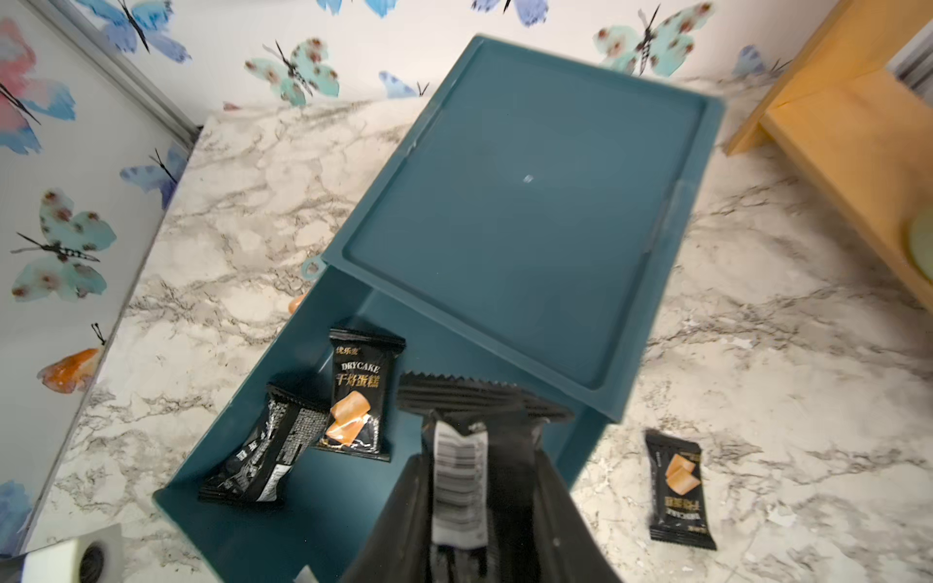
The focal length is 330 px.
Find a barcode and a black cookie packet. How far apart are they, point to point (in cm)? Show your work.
Barcode: at (458, 517), depth ≈ 7.4 cm
Black cookie packet: at (367, 353), depth ≈ 23.3 cm
Difference across the image ≈ 7.0 cm
Depth difference = 23.3 - 7.4 = 15.9 cm
Total distance = √(difference across the image² + depth difference²) = √(7.0² + 15.9²) = 17.4 cm
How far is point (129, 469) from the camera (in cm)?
39.2
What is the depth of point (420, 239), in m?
0.20
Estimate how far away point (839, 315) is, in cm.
36.5
